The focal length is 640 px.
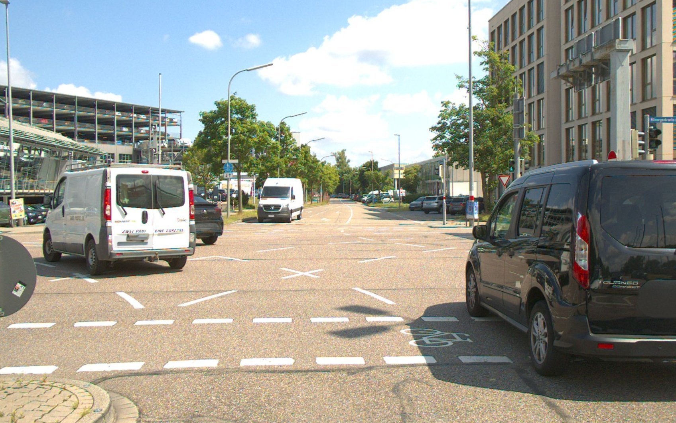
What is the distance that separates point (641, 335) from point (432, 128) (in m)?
41.7

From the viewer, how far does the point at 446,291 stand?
34.0ft

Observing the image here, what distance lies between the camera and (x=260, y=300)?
31.0 ft

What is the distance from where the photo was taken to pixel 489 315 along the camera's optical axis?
310 inches

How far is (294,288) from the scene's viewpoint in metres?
10.5

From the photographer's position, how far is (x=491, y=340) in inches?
273

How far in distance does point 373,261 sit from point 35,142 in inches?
2288

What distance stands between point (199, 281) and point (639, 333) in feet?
26.4

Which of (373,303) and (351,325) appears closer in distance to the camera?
(351,325)

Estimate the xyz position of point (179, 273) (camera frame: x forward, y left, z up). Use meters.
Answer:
(12.49, 3.05, -1.13)

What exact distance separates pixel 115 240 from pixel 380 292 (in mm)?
4889

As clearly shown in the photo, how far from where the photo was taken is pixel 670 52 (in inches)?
1710

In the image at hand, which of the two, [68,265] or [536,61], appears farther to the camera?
[536,61]

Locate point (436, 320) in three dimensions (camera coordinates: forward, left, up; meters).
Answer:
(7.99, -1.23, -1.29)

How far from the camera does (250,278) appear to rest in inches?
463

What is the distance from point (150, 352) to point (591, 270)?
13.9 ft

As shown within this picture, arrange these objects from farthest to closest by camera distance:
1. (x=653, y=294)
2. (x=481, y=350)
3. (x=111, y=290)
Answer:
(x=111, y=290), (x=481, y=350), (x=653, y=294)

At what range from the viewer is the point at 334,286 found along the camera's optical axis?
1072cm

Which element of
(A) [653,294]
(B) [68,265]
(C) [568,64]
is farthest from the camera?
(C) [568,64]

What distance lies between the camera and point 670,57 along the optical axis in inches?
1709

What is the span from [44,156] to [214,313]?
6427 cm

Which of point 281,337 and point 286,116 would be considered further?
point 286,116

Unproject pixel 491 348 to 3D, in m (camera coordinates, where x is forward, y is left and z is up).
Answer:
(6.74, -1.61, -1.37)
